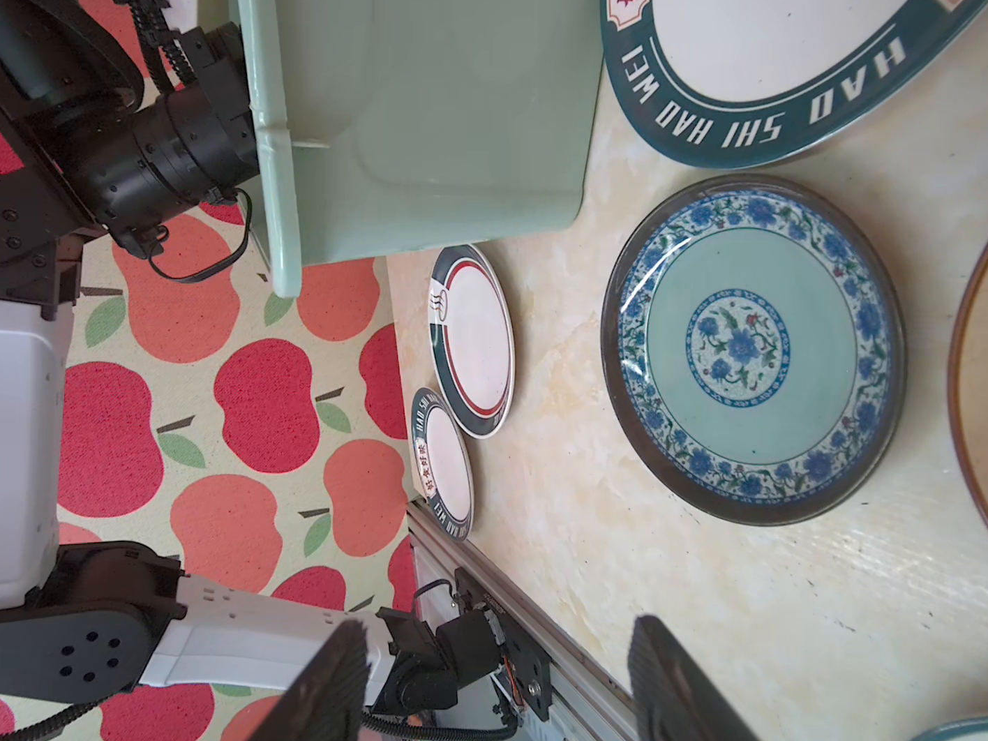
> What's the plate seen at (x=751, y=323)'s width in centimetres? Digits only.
14.6
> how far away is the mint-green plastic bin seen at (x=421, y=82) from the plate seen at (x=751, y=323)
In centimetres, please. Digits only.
18.7
